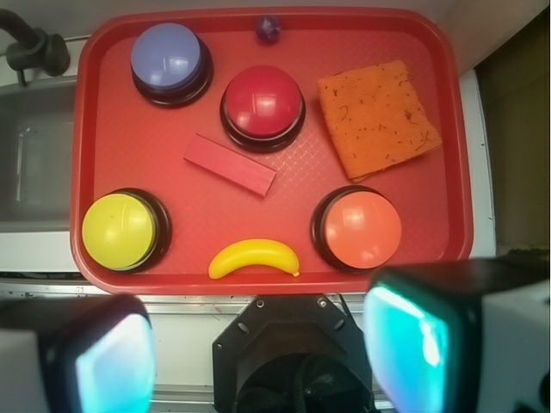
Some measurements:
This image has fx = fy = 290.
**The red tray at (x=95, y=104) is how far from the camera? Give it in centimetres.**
30.3 cm.

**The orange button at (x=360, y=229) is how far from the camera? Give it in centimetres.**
26.4 cm.

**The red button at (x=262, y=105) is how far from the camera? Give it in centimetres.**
27.0 cm.

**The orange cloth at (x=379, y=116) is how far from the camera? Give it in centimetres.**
28.6 cm.

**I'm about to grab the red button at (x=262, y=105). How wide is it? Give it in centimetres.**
Roughly 7.4 cm.

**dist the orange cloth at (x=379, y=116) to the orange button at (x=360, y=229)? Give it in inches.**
Straight line: 4.7 in.

